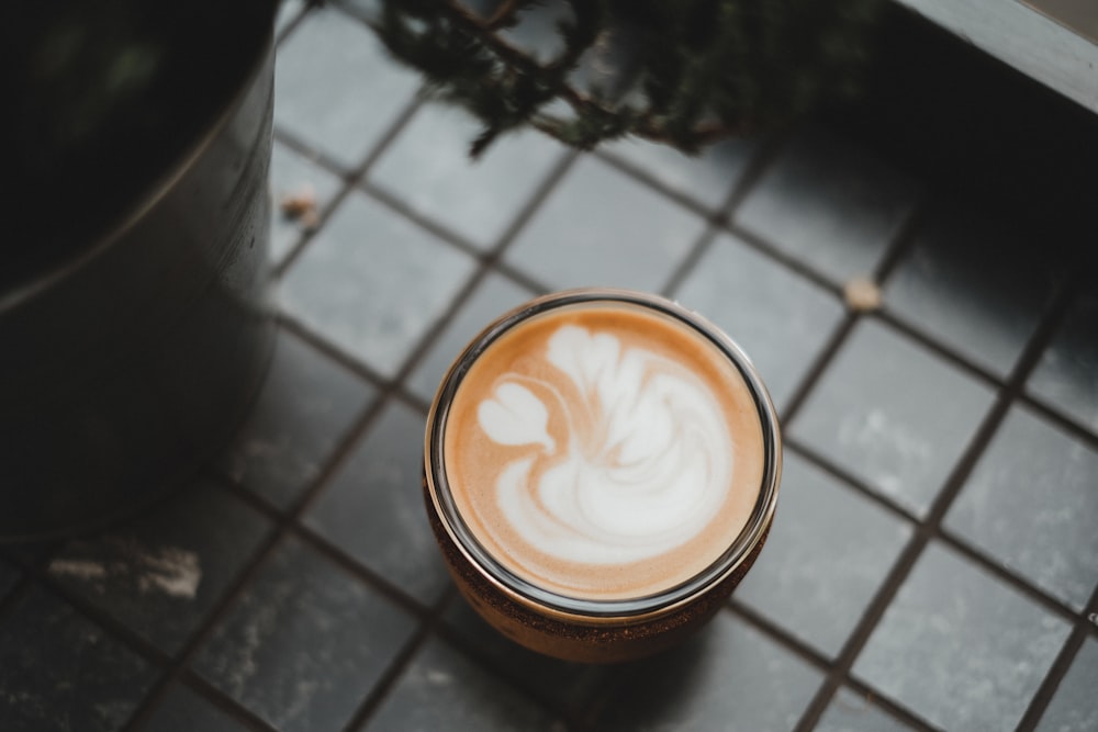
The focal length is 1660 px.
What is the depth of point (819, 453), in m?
0.490
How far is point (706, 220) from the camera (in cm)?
52.1
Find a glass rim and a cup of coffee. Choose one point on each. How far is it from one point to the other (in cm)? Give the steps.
Glass rim: pixel (589, 604), depth: about 38.3 cm
Cup of coffee: pixel (602, 473), depth: about 40.5 cm
Gap in the image plane: about 2.9 cm
Depth gap = 40.5 - 38.3 = 2.2 cm
Total distance = sqrt(gap in the image plane^2 + depth gap^2) = sqrt(2.9^2 + 2.2^2) = 3.6 cm
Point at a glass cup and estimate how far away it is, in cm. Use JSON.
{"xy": [480, 532], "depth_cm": 39.7}
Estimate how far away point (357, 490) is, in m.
0.484
